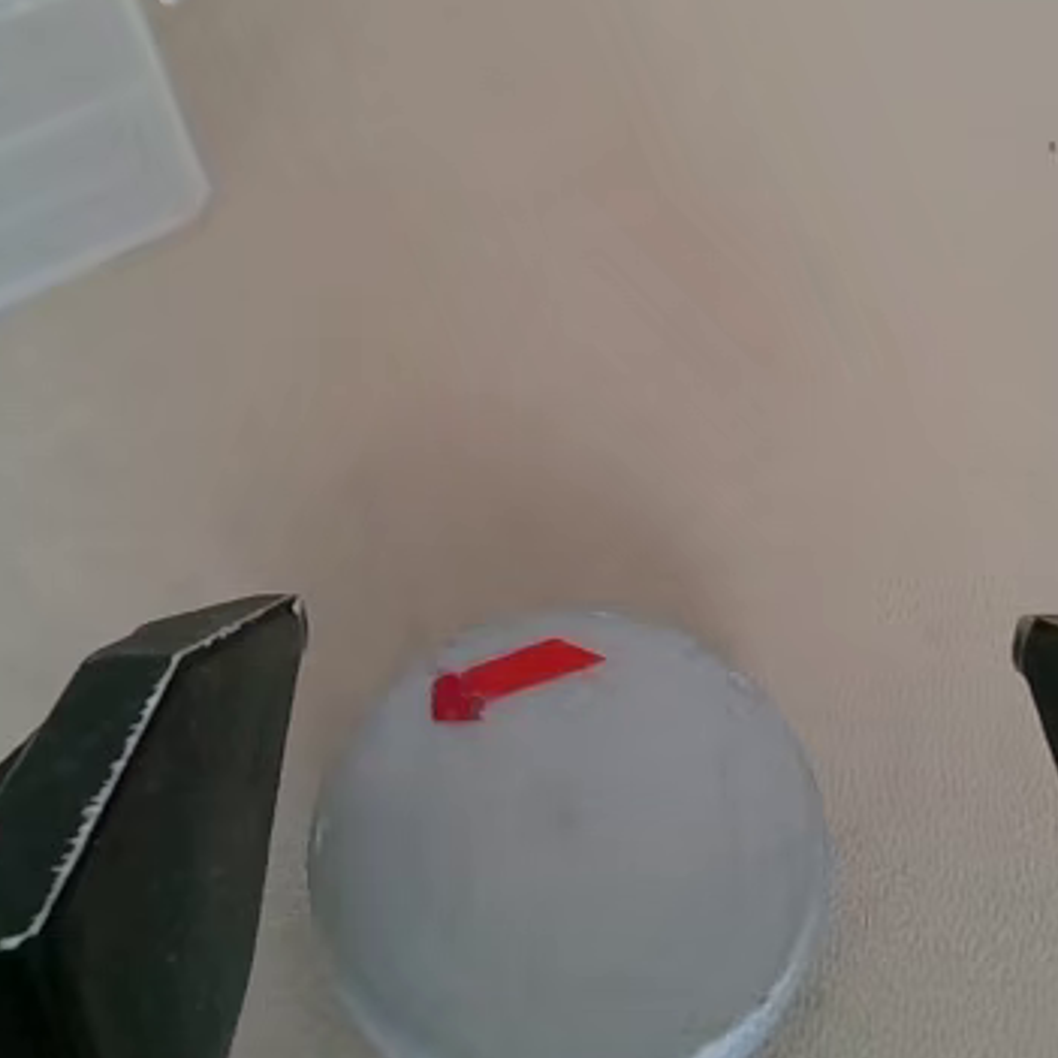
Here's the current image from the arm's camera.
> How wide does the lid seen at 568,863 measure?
roughly 4.5cm
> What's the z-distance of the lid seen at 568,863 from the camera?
roughly 10.1cm
